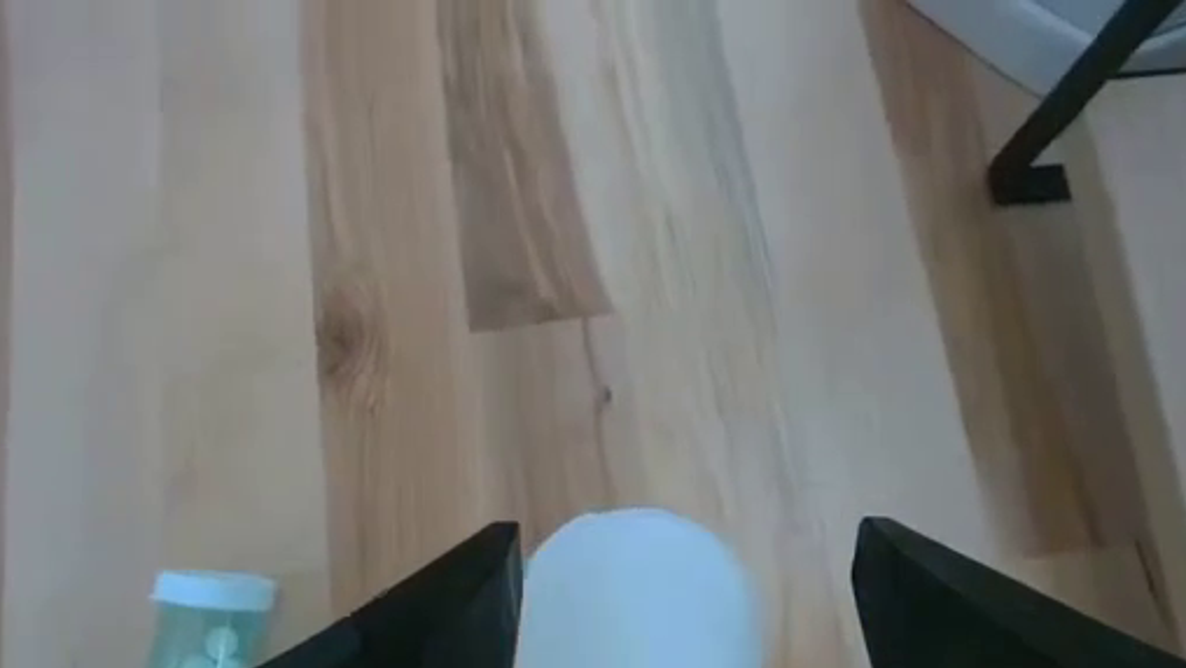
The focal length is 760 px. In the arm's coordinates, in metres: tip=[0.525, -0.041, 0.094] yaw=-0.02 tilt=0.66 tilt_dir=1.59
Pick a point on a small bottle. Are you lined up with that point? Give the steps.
Small bottle: at (215, 606)
Spot straight below the gripper: (686, 569)
Error right in the picture ≈ -0.108 m
Error up in the picture ≈ -0.003 m
Picture right, in the arm's axes = (cos(yaw), sin(yaw)) = (cos(-0.02), sin(-0.02)) = (1.000, -0.020)
Picture up, in the arm's axes = (-sin(yaw), cos(yaw)) = (0.020, 1.000)
Move = error right × picture right + error up × picture up = -0.108 × (1.000, -0.020) + (-0.003) × (0.020, 1.000) = (-0.108, -0.001) m
Goal = tip + move = (0.525, -0.041) + (-0.108, -0.001) = (0.417, -0.042) m
Length of the move = √((-0.108)² + (-0.001)²) = 0.108 m
Lined up (within 0.02 m)? 0.108 ≥ 0.02, so no
